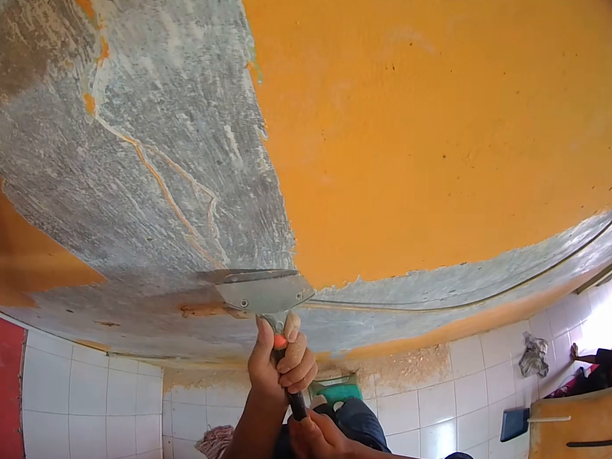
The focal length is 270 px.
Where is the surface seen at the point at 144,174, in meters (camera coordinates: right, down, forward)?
(-0.098, -0.036, 0.144)

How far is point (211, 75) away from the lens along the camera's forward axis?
0.102 m

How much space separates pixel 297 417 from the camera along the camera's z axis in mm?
289

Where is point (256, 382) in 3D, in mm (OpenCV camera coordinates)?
(-55, 177, 276)

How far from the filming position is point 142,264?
0.808ft

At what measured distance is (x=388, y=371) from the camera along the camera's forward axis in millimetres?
1670

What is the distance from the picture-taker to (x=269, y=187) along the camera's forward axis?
0.582 feet

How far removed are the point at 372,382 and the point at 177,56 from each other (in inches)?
77.68

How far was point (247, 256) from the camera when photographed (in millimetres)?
258

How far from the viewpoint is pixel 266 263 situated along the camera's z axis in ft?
0.905

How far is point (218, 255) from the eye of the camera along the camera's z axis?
0.247 meters

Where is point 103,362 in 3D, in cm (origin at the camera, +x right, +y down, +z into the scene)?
(-111.9, 74.0, 106.6)

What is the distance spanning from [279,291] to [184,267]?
0.104m

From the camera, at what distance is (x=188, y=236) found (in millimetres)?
212

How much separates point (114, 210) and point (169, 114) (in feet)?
0.329
